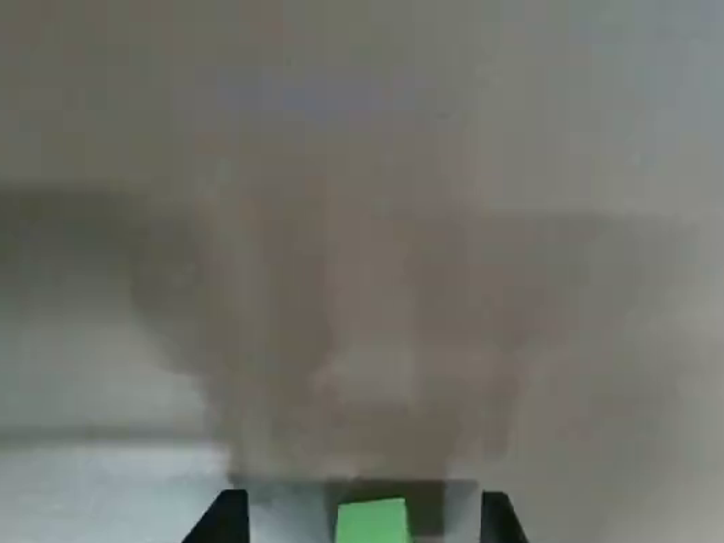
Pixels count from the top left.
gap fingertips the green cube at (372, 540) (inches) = 1.0
